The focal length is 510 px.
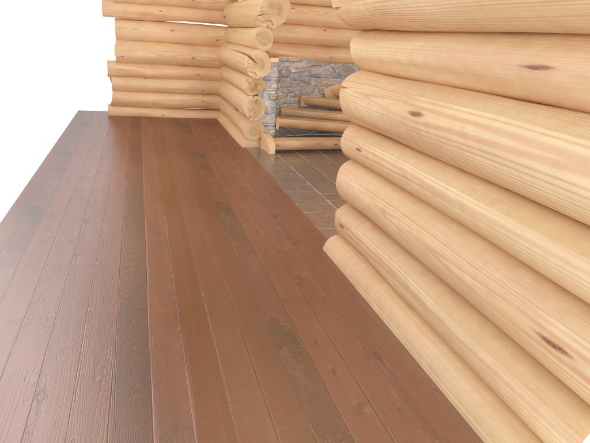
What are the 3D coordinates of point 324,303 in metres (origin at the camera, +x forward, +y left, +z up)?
(3.83, -0.22, -0.61)

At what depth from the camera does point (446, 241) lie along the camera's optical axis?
3.00m

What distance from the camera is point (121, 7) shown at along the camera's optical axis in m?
10.3

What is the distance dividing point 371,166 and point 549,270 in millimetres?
1925

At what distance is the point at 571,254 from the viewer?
2.14 metres

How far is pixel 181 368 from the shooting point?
117 inches

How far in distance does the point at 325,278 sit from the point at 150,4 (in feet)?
28.2

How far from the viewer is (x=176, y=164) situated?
743 cm

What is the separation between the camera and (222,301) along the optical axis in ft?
12.3

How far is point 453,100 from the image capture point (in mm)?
2954

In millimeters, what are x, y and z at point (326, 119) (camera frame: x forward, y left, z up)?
(9667, -594, 1924)

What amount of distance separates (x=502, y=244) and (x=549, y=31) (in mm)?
1026

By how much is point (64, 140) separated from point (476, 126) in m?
7.52

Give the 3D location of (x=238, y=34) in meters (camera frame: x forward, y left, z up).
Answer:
(9.62, 1.07, 3.51)

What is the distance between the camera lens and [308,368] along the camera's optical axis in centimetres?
306

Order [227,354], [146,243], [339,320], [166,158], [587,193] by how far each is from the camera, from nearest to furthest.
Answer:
[587,193] → [227,354] → [339,320] → [146,243] → [166,158]

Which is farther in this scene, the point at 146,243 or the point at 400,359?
the point at 146,243

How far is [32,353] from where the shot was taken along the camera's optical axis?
301 cm

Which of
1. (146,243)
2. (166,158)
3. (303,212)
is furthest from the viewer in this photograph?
(166,158)

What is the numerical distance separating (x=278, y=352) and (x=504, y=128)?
6.02 ft

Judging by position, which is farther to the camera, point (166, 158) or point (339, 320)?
point (166, 158)

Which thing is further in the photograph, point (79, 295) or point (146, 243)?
point (146, 243)

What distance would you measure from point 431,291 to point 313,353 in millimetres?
845
